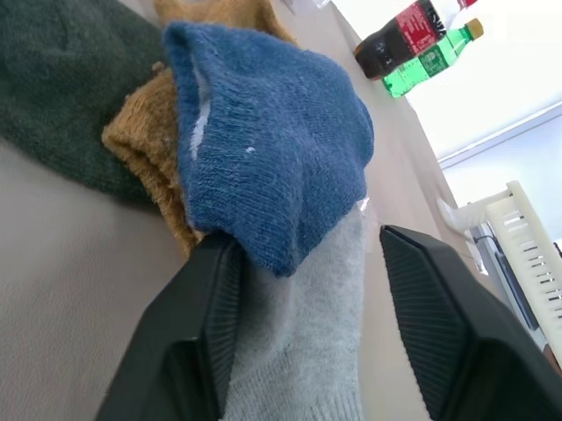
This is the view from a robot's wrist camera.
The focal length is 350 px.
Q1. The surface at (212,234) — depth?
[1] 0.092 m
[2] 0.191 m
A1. [1] 0.092 m

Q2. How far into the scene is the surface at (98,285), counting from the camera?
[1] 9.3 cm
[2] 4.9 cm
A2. [1] 9.3 cm

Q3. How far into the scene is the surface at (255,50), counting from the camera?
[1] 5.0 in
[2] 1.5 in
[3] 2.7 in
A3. [1] 5.0 in

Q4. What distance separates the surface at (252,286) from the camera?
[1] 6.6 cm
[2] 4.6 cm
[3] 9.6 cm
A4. [3] 9.6 cm

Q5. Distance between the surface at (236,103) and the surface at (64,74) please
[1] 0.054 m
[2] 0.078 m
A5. [1] 0.054 m

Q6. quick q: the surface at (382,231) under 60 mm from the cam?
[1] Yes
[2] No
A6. [2] No

